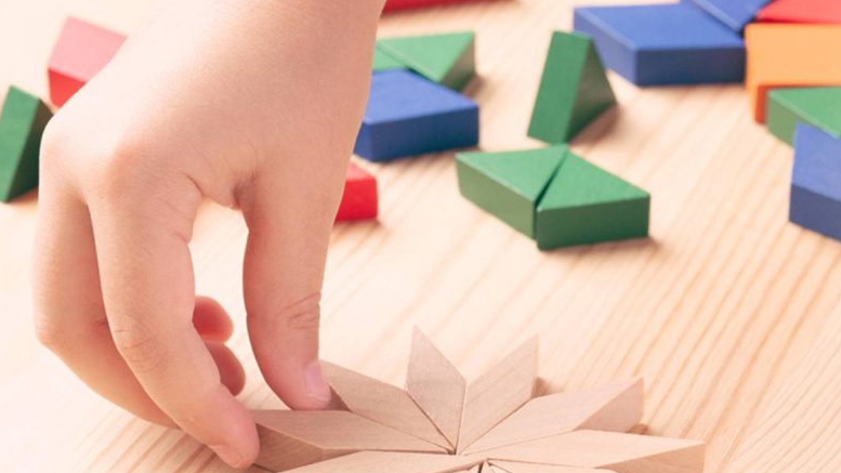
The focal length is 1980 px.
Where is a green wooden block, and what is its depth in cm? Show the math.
Pixel: (15, 147)
Endpoints: (1, 200), (29, 94)
Size in the image = sqrt((29 - 1)**2 + (200 - 94)**2) = 110 px
True size ~ 2.6 cm
Distance = focal length * true size / size in the image = 1980 * 2.6 / 110 = 46.8 cm
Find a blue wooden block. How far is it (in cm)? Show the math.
Pixel: (664, 44)
Endpoints: (575, 25), (744, 60)
Size in the image = sqrt((744 - 575)**2 + (60 - 25)**2) = 173 px
True size ~ 4.4 cm
Distance = focal length * true size / size in the image = 1980 * 4.4 / 173 = 50.4 cm
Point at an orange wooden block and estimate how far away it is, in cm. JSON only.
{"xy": [802, 58], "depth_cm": 48.7}
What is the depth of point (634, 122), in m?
0.493
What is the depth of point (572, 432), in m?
0.387
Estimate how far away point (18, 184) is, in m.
0.475
